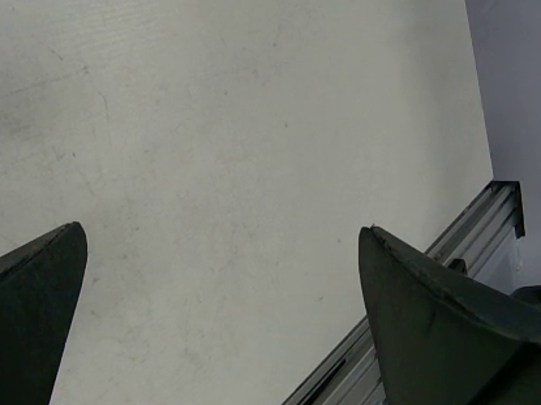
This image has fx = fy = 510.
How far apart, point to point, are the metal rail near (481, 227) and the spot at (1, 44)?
The estimated distance from the spot at (1, 44) to the metal rail near (481, 227) is 664 mm.
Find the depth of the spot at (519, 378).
In this image, the depth of the spot at (519, 378) is roughly 67 mm.
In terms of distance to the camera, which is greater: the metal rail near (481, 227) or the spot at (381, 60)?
Looking at the metal rail near (481, 227) and the spot at (381, 60), the one further back is the metal rail near (481, 227).
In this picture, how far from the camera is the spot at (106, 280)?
Looking through the camera, the spot at (106, 280) is about 324 mm away.
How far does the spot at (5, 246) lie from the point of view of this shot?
In this image, the depth of the spot at (5, 246) is roughly 278 mm.
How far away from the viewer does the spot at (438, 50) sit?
Relative to the camera, the spot at (438, 50) sits at a depth of 638 mm.
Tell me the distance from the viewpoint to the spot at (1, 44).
From where the picture was taken, the spot at (1, 44) is about 269 mm away.
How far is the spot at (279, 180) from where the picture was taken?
In camera coordinates, the spot at (279, 180) has a depth of 438 mm.
